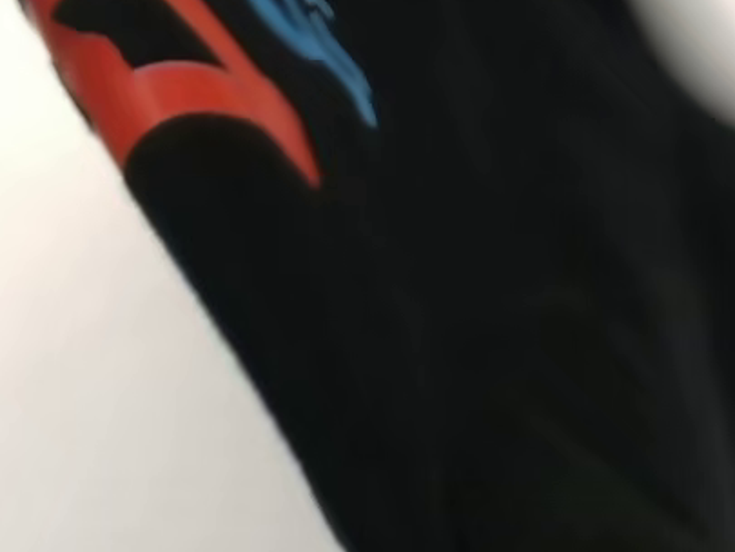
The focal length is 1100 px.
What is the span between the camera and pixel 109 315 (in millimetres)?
342

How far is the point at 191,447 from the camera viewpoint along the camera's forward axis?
34.1cm

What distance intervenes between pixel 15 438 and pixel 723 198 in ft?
0.761

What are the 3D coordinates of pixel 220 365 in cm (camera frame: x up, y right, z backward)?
(-2.8, -4.5, -34.3)

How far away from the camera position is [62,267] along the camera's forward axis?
34.4 cm

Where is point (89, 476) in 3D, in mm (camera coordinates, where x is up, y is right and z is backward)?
(-61, -84, -342)

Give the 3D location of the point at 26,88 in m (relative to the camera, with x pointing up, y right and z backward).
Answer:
(0.056, -0.102, -0.344)

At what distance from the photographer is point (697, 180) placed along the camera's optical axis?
1.146ft

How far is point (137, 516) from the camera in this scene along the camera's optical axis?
0.342 meters

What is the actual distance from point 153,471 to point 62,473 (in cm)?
2.7

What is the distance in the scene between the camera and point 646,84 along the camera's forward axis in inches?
13.84

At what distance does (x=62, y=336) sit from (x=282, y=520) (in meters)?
0.087

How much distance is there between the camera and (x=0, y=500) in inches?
13.60

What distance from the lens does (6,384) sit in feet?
1.132

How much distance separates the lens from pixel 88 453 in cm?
34.1

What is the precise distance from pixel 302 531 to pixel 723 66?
197 millimetres
